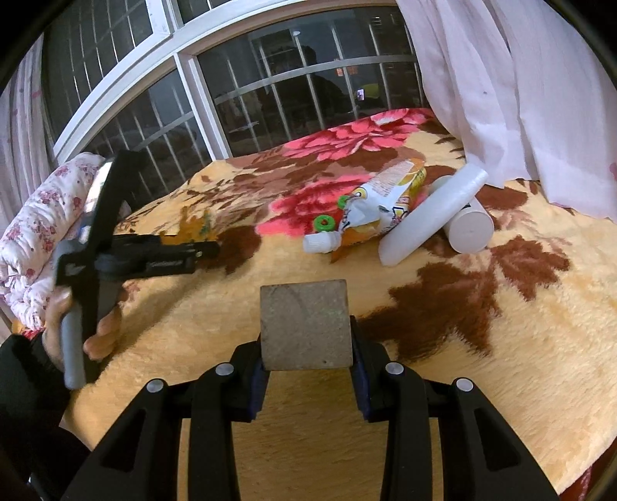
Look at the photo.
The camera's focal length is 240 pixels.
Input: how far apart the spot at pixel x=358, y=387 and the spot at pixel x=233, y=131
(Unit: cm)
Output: 81.3 cm
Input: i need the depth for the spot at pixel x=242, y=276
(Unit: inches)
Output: 9.8 in
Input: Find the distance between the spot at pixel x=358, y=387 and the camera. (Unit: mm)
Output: 78 mm
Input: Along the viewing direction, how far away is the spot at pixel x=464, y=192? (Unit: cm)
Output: 15.5 cm
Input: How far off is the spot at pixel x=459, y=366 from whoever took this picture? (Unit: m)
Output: 0.094 m
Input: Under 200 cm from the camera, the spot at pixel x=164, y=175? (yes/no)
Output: yes
